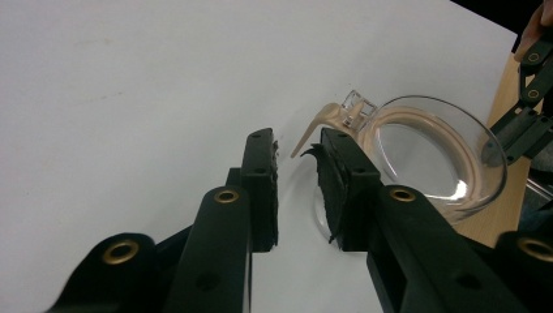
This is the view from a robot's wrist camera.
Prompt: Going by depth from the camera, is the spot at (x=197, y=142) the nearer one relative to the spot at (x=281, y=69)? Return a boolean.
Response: True

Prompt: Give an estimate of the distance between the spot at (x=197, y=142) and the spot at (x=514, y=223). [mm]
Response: 318

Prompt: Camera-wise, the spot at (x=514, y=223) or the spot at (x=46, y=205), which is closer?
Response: spot at (x=46, y=205)

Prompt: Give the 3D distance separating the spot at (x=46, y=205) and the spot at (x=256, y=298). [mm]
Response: 163

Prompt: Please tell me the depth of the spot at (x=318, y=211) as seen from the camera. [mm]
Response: 239

